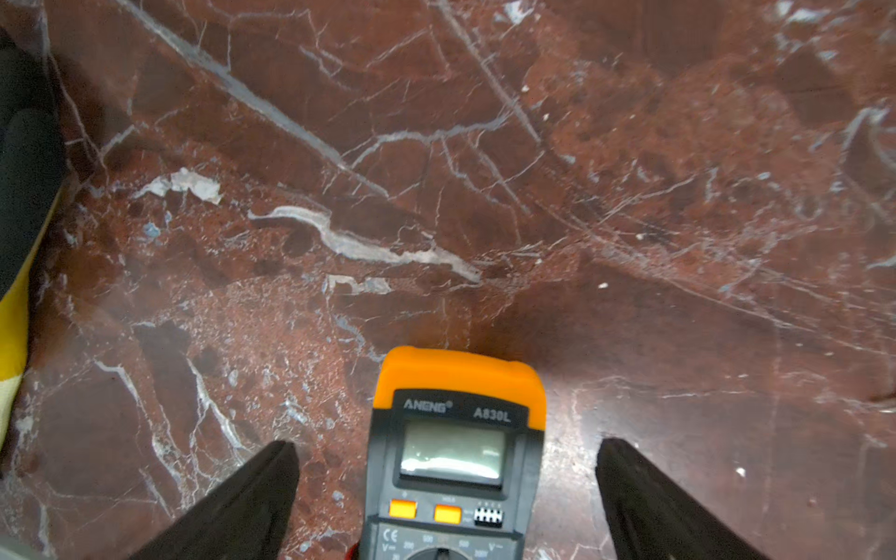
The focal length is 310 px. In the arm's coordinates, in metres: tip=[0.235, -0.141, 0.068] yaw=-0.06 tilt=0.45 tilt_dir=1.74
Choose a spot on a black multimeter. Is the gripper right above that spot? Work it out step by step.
Black multimeter: at (458, 418)
Going straight down, the gripper lands at: (453, 418)
Gap right in the picture ≈ 0.002 m
Gap up in the picture ≈ 0.000 m
Picture right, in the arm's axes = (cos(yaw), sin(yaw)) = (cos(-0.06), sin(-0.06)) = (0.998, -0.060)
Picture up, in the arm's axes = (-sin(yaw), cos(yaw)) = (0.060, 0.998)
Move = gap right · picture right + gap up · picture up = 0.002 · (0.998, -0.060) + 0.000 · (0.060, 0.998) = (0.002, 0.000) m
New position = tip + move = (0.235, -0.141) + (0.002, 0.000) = (0.237, -0.141) m
Length of the move = √(0.002² + 0.000²) = 0.002 m
Lined up (within 0.02 m)? 0.002 < 0.02, so yes
